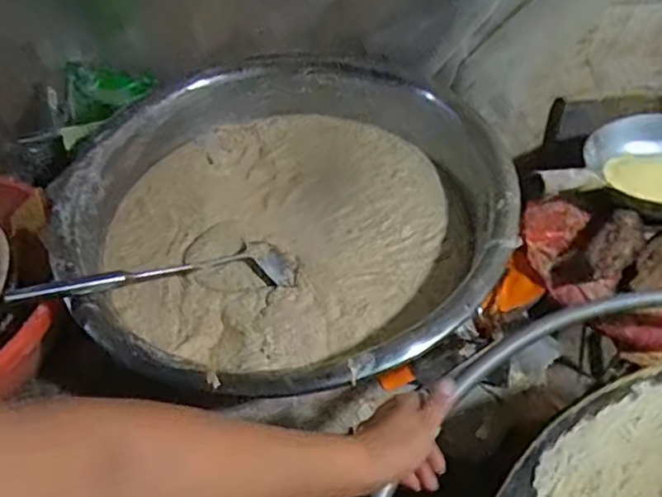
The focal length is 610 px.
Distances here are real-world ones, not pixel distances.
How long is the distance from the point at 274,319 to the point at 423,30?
53.9 centimetres

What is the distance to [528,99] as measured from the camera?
3.287ft

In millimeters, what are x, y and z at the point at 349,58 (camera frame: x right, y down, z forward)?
(31, -322, 1034)

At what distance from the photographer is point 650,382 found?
572mm

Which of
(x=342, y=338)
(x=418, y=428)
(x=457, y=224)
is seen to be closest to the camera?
(x=418, y=428)

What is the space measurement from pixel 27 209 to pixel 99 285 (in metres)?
0.22

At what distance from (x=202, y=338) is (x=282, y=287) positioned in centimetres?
12.3

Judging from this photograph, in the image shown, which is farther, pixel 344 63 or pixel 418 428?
pixel 344 63

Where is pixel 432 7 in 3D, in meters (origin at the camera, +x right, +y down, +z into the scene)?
(0.160, -0.377, 0.958)

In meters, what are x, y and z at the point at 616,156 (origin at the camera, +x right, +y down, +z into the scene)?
(0.436, -0.141, 0.936)

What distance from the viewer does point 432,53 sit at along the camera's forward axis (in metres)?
0.94

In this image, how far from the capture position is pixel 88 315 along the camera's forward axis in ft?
2.32

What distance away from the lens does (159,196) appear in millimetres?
934

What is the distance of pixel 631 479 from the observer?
0.52 metres

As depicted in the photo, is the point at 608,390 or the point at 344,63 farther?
the point at 344,63

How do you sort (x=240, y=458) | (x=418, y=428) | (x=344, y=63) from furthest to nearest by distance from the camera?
(x=344, y=63) > (x=418, y=428) > (x=240, y=458)

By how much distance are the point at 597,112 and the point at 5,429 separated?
1.05 meters

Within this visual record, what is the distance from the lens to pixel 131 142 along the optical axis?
97.5 cm

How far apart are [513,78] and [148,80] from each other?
1.996 ft

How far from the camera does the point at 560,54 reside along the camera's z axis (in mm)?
972

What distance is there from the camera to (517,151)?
3.655 ft

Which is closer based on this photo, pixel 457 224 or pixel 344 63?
pixel 457 224

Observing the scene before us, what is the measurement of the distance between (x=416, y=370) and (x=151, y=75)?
0.66 metres
